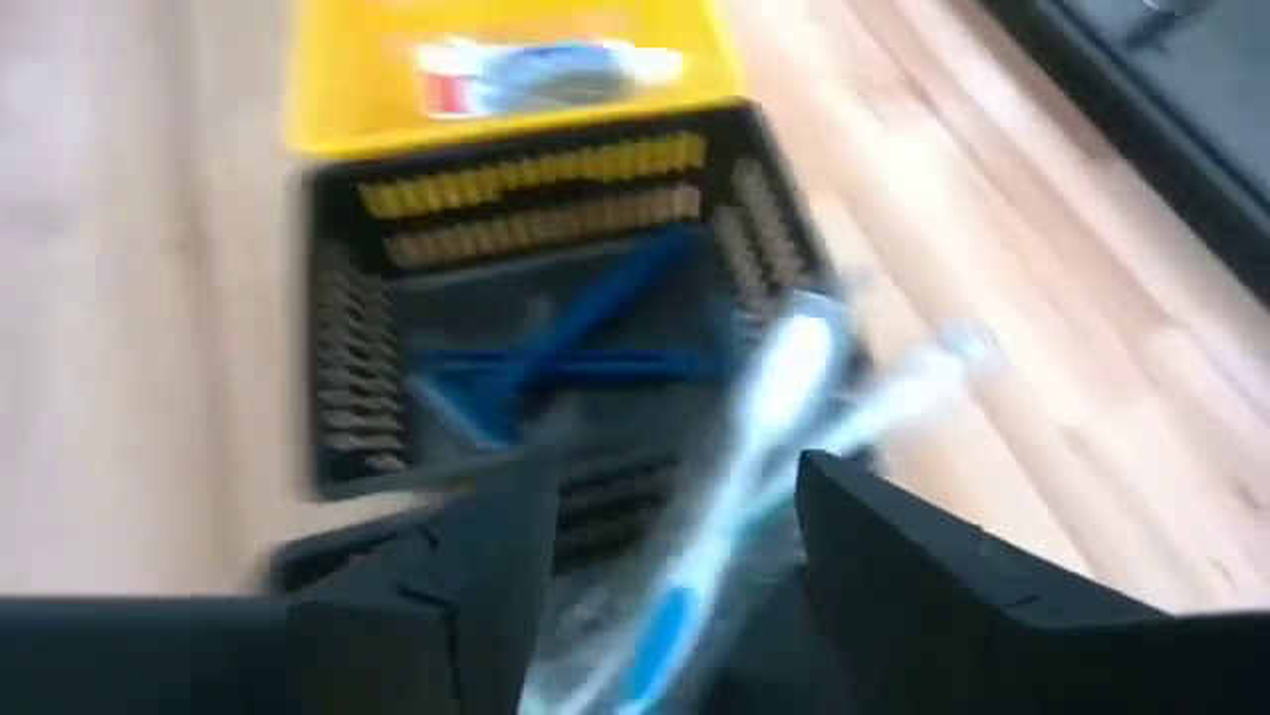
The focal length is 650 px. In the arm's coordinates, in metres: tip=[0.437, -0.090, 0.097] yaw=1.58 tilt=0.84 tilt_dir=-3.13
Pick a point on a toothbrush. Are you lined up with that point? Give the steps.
Toothbrush: at (790, 376)
Going straight down, the gripper lands at: (672, 540)
Offset right in the picture: about 0.027 m
Offset up in the picture: about 0.034 m
Picture right, in the arm's axes = (cos(yaw), sin(yaw)) = (cos(1.58), sin(1.58)) = (-0.009, 1.000)
Picture up, in the arm's axes = (-sin(yaw), cos(yaw)) = (-1.000, -0.009)
Move = offset right * picture right + offset up * picture up = 0.027 * (-0.009, 1.000) + 0.034 * (-1.000, -0.009) = (-0.034, 0.027) m
Goal = tip + move = (0.437, -0.090) + (-0.034, 0.027) = (0.403, -0.063) m
Length of the move = sqrt((-0.034)^2 + 0.027^2) = 0.043 m
Lined up (within 0.02 m)? 0.043 >= 0.02, so no
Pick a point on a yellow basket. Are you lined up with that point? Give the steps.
Yellow basket: at (354, 116)
Going straight down, the gripper lands at: (672, 540)
Offset right in the picture: about -0.118 m
Offset up in the picture: about 0.165 m
Picture right, in the arm's axes = (cos(yaw), sin(yaw)) = (cos(1.58), sin(1.58)) = (-0.009, 1.000)
Picture up, in the arm's axes = (-sin(yaw), cos(yaw)) = (-1.000, -0.009)
Move = offset right * picture right + offset up * picture up = -0.118 * (-0.009, 1.000) + 0.165 * (-1.000, -0.009) = (-0.164, -0.119) m
Goal = tip + move = (0.437, -0.090) + (-0.164, -0.119) = (0.273, -0.209) m
Length of the move = sqrt((-0.164)^2 + (-0.119)^2) = 0.203 m
Lined up (within 0.02 m)? 0.203 >= 0.02, so no
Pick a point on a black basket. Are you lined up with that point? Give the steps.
Black basket: at (461, 231)
Going straight down, the gripper lands at: (672, 540)
Offset right in the picture: about -0.074 m
Offset up in the picture: about 0.119 m
Picture right, in the arm's axes = (cos(yaw), sin(yaw)) = (cos(1.58), sin(1.58)) = (-0.009, 1.000)
Picture up, in the arm's axes = (-sin(yaw), cos(yaw)) = (-1.000, -0.009)
Move = offset right * picture right + offset up * picture up = -0.074 * (-0.009, 1.000) + 0.119 * (-1.000, -0.009) = (-0.118, -0.075) m
Goal = tip + move = (0.437, -0.090) + (-0.118, -0.075) = (0.319, -0.165) m
Length of the move = sqrt((-0.118)^2 + (-0.075)^2) = 0.140 m
Lined up (within 0.02 m)? 0.140 >= 0.02, so no
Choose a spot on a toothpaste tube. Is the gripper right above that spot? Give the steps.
Toothpaste tube: at (483, 80)
Going straight down, the gripper lands at: (672, 540)
Offset right in the picture: about -0.069 m
Offset up in the picture: about 0.181 m
Picture right, in the arm's axes = (cos(yaw), sin(yaw)) = (cos(1.58), sin(1.58)) = (-0.009, 1.000)
Picture up, in the arm's axes = (-sin(yaw), cos(yaw)) = (-1.000, -0.009)
Move = offset right * picture right + offset up * picture up = -0.069 * (-0.009, 1.000) + 0.181 * (-1.000, -0.009) = (-0.180, -0.071) m
Goal = tip + move = (0.437, -0.090) + (-0.180, -0.071) = (0.257, -0.161) m
Length of the move = sqrt((-0.180)^2 + (-0.071)^2) = 0.193 m
Lined up (within 0.02 m)? 0.193 >= 0.02, so no
